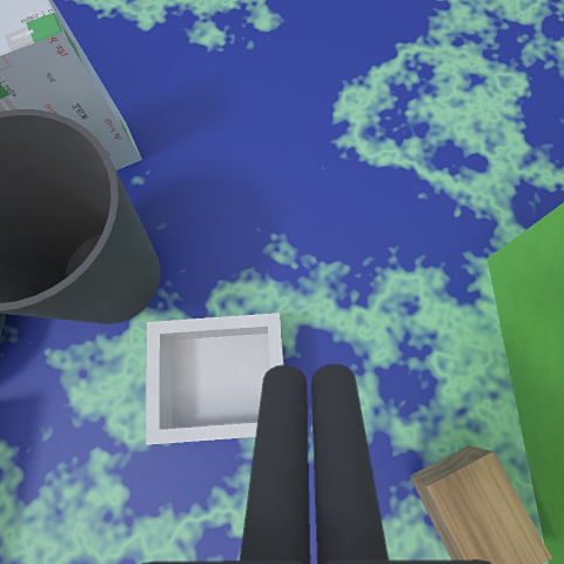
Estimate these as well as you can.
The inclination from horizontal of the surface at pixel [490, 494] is 0 deg.
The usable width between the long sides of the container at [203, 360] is 51 millimetres.
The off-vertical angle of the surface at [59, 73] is 0 deg.
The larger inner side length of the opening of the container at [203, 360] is 61 millimetres.
